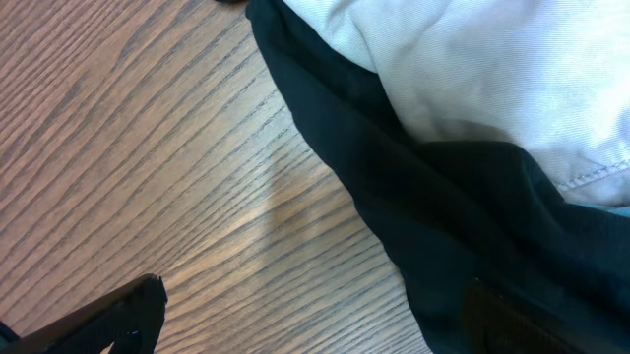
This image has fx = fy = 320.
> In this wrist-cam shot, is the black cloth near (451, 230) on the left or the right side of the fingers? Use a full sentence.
Relative to the gripper, the black cloth near (451, 230) is on the right.
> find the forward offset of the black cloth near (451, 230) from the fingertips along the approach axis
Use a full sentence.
The axial distance from the jaws to the black cloth near (451, 230) is 0.029m.
